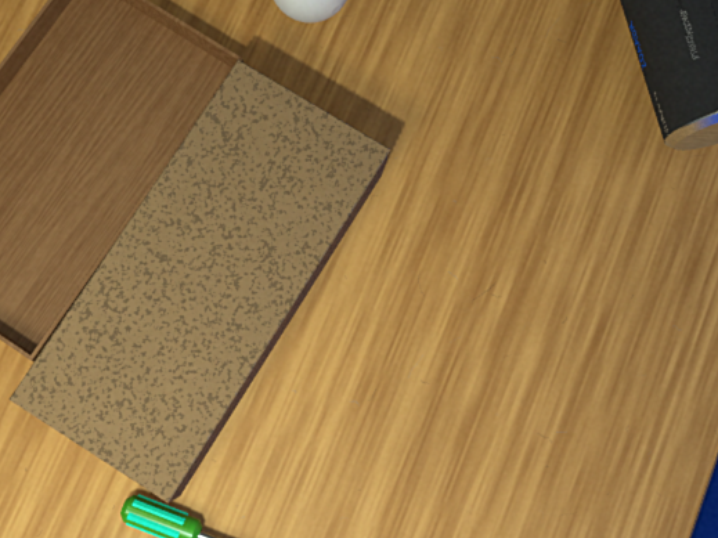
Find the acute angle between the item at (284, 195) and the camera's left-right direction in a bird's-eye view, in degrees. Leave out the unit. 59
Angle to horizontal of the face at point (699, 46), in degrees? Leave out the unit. 32
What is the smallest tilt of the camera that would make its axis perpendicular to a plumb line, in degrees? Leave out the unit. 78
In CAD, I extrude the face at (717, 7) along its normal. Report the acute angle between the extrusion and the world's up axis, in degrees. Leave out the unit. 7
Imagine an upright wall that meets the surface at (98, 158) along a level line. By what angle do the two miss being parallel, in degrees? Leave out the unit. 90
